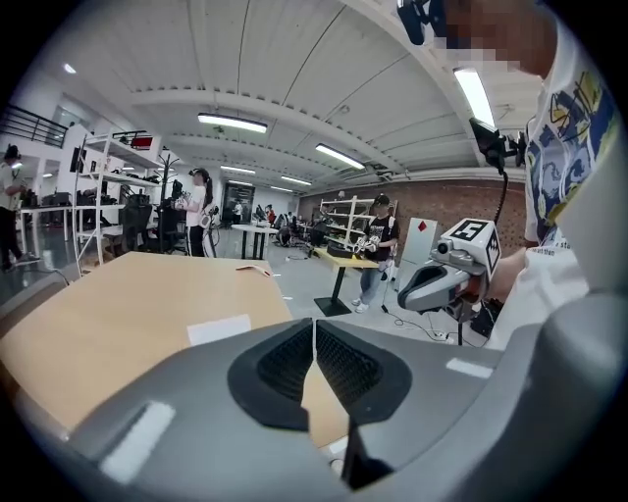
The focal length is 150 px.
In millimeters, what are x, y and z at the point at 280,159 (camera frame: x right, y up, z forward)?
(-1012, 2805, 4202)

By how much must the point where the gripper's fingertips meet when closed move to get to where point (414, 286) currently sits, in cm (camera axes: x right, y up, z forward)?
(13.2, 0.0, 6.5)

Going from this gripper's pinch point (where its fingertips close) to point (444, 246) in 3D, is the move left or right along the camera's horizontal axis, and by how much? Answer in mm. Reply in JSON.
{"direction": "right", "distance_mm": 196}

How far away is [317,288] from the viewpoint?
7.965 feet

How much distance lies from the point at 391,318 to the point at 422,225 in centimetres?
175.5

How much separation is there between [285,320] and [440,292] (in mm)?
455

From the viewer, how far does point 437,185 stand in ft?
8.213

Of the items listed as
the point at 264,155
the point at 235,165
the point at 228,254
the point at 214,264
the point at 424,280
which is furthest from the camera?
the point at 235,165

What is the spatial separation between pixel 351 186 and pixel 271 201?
3.079 meters

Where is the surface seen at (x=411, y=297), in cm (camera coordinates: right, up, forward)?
(12.1, -6.1, 15.6)

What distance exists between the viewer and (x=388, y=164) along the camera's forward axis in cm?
294.8

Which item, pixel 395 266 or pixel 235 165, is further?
pixel 235 165

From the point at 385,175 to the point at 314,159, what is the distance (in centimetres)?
207.9

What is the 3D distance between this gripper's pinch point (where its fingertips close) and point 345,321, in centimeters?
182.5

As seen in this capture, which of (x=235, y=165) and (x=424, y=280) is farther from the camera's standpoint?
(x=235, y=165)

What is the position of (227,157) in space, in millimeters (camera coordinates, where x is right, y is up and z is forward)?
(-2949, 3152, 4238)

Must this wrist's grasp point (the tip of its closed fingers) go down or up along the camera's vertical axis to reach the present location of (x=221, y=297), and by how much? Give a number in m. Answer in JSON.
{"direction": "down", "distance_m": 0.145}

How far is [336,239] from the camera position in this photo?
15.672 feet

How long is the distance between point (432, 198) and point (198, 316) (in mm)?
3962

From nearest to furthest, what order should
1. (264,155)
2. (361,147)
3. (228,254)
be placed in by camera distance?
(361,147)
(228,254)
(264,155)

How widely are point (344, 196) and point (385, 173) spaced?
7.192 feet

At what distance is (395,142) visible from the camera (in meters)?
2.285

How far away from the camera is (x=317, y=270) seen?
3.335 meters

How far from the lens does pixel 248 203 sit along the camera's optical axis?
5.206m

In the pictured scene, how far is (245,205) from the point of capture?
5.201 meters

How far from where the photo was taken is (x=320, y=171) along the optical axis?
454.6 cm
